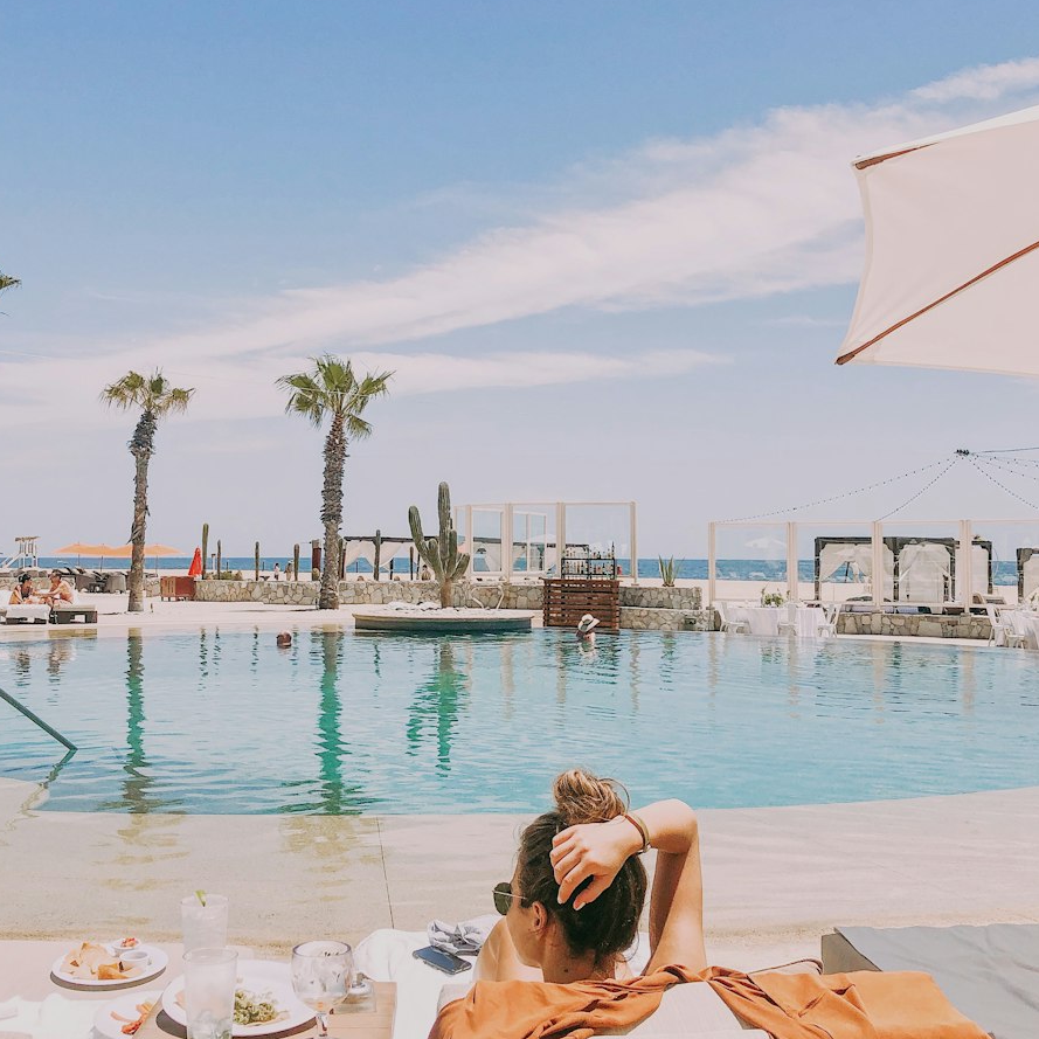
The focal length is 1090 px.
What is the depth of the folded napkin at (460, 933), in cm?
322.7
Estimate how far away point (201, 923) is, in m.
1.952
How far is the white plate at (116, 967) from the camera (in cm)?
296.7
